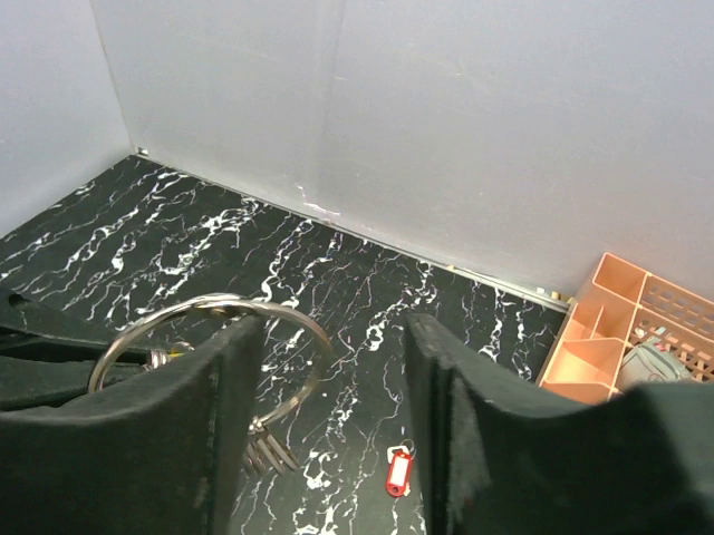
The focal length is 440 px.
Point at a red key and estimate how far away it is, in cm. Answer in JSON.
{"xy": [397, 469], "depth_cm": 48.0}
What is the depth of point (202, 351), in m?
0.104
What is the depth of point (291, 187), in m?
0.777
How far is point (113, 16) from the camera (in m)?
0.680
